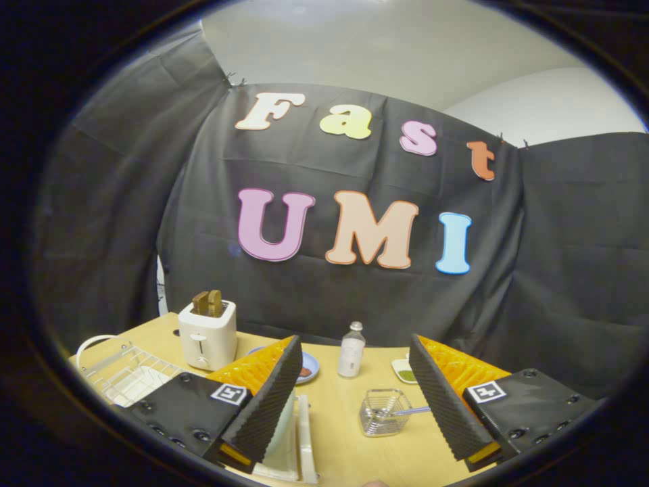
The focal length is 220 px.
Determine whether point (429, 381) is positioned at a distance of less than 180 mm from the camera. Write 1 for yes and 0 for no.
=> 1
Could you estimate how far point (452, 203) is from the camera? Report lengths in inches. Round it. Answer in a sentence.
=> The range from the camera to point (452, 203) is 34 in.
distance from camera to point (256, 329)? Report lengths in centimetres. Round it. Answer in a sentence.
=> Point (256, 329) has a depth from the camera of 81 cm.
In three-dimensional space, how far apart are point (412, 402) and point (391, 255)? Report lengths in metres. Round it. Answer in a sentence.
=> The direct distance between point (412, 402) and point (391, 255) works out to 0.61 m.
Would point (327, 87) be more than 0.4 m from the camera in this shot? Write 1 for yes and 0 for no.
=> 1
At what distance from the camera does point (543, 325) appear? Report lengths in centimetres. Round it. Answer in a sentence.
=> The estimated depth of point (543, 325) from the camera is 54 cm.
